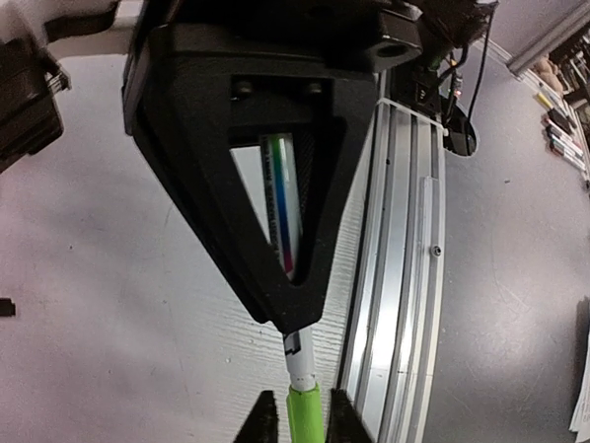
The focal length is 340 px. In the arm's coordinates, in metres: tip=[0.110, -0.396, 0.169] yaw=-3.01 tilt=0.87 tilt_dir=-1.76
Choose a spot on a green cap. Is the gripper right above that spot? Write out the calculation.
Green cap: at (303, 404)
Spot straight below the gripper: (295, 396)
Error right in the image ≈ 0.004 m
Error up in the image ≈ -0.003 m
Image right, in the arm's axes = (cos(yaw), sin(yaw)) = (cos(-3.01), sin(-3.01)) = (-0.991, -0.131)
Image up, in the arm's axes = (-sin(yaw), cos(yaw)) = (0.131, -0.991)
Move = error right * image right + error up * image up = 0.004 * (-0.991, -0.131) + (-0.003) * (0.131, -0.991) = (-0.004, 0.002) m
Goal = tip + move = (0.110, -0.396) + (-0.004, 0.002) = (0.106, -0.394) m
Distance to move = sqrt((-0.004)^2 + 0.002^2) = 0.004 m
Lined up (within 0.02 m)? 0.004 < 0.02, so yes
